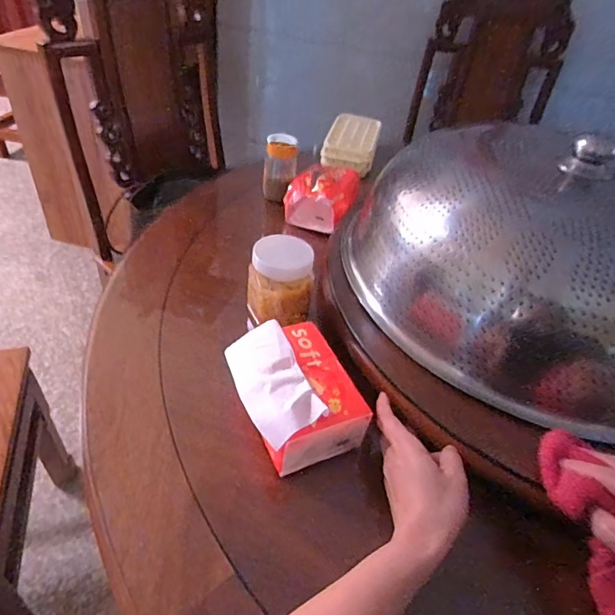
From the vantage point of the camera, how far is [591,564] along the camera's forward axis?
14.16 inches

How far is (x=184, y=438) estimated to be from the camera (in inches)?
17.39

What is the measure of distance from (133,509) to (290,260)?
0.290 m

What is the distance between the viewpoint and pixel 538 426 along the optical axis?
438 mm

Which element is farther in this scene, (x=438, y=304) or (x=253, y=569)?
(x=438, y=304)

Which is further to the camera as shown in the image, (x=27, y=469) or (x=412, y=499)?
(x=27, y=469)

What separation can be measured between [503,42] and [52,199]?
1.691 metres

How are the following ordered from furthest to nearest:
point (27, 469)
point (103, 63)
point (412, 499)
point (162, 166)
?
1. point (162, 166)
2. point (103, 63)
3. point (27, 469)
4. point (412, 499)

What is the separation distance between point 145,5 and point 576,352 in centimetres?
107.3

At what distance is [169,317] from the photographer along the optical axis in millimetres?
561

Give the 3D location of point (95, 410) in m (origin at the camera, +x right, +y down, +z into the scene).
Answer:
(-0.207, 0.101, 0.443)

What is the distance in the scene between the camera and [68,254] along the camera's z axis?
1840 mm

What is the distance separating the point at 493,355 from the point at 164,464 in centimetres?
33.1

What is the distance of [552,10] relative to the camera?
1187 millimetres

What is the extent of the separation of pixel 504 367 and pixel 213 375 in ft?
0.996

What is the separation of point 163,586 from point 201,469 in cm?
9.8

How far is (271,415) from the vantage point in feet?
1.293

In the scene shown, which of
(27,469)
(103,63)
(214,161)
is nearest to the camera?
(27,469)

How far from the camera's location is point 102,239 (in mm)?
1107

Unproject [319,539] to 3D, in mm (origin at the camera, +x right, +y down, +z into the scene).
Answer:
(10, 200, 389)

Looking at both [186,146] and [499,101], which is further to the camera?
[499,101]

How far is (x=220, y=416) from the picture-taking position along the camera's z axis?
463 mm

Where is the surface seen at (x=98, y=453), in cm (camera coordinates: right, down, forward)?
(-19.1, 13.3, 41.3)
